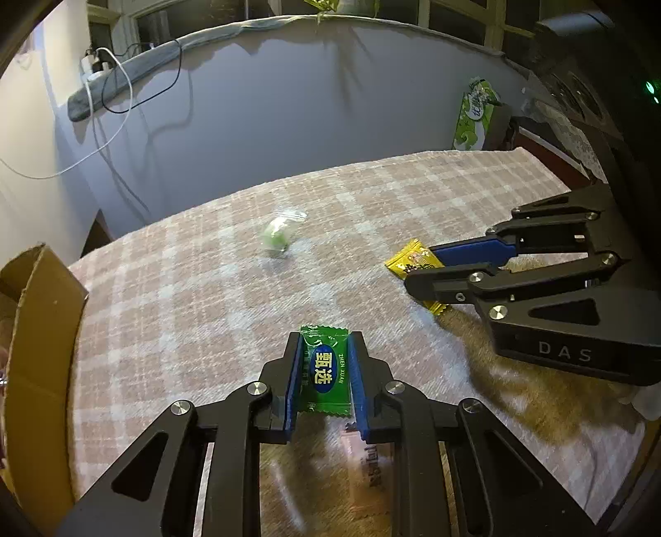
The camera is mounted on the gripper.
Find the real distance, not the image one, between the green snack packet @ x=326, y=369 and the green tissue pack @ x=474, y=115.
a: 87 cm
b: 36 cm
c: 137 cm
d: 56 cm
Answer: a
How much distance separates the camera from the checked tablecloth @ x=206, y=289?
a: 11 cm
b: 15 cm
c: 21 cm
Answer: b
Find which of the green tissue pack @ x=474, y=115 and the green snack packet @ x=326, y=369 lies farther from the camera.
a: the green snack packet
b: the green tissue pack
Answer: b
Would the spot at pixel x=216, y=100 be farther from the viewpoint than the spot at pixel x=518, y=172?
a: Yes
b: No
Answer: a
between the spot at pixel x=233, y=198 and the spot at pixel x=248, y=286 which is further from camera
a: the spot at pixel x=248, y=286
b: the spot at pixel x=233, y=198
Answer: b
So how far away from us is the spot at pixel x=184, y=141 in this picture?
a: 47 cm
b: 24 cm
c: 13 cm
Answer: a
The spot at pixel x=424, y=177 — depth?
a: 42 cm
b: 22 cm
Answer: b
